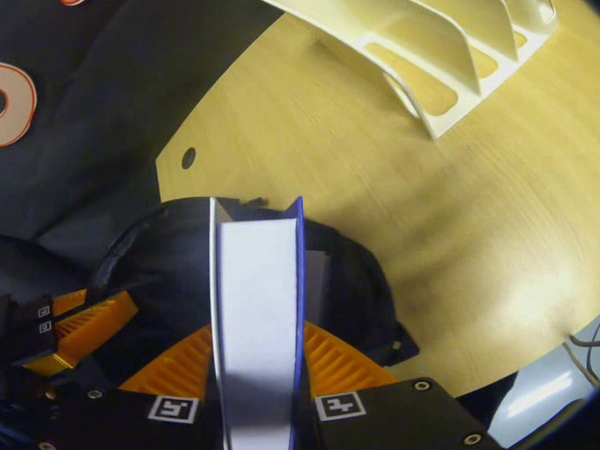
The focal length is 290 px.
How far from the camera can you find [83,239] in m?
0.726

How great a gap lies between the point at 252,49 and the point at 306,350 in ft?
2.005

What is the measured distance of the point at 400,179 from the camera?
0.307 metres

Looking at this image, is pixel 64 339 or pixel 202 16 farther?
pixel 202 16

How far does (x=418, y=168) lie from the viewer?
0.296 metres

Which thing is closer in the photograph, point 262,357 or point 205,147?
point 262,357

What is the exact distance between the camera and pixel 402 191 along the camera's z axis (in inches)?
12.07

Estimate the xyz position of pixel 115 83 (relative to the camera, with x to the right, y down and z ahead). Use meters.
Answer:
(-0.349, -0.318, 0.401)

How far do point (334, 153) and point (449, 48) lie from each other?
23.6cm

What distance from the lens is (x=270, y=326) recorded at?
0.345ft

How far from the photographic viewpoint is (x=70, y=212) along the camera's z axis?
0.658 meters

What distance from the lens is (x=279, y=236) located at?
0.112m

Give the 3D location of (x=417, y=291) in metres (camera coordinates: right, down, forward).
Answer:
(0.138, 0.086, 0.300)

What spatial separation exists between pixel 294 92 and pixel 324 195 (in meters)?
0.202

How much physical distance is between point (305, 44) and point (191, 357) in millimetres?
511

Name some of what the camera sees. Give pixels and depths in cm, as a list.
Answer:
- blue-covered book (255,324): 10.5 cm

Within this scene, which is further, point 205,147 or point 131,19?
point 205,147

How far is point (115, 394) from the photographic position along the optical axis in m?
0.059
